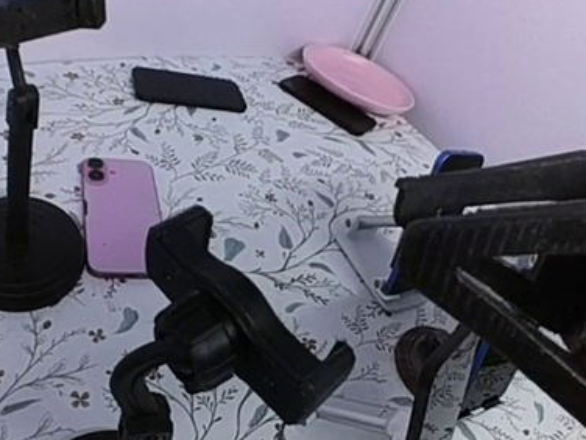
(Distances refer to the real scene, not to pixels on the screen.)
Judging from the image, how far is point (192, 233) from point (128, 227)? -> Estimated: 11.6 in.
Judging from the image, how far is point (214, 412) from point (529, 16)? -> Estimated: 27.2 in.
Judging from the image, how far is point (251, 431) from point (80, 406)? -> Estimated: 4.8 in.
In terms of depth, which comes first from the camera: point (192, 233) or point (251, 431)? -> point (192, 233)
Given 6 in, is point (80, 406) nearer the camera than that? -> No
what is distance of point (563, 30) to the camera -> It's roughly 26.2 in from the lens.
